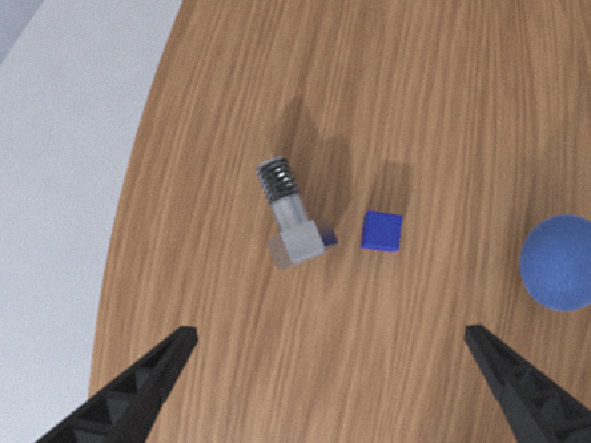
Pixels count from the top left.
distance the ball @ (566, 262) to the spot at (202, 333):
205 mm.
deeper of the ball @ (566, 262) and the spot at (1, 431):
The spot at (1, 431).
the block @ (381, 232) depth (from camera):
221 mm.
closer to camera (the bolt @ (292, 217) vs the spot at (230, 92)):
The bolt @ (292, 217).
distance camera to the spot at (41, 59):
265 mm.
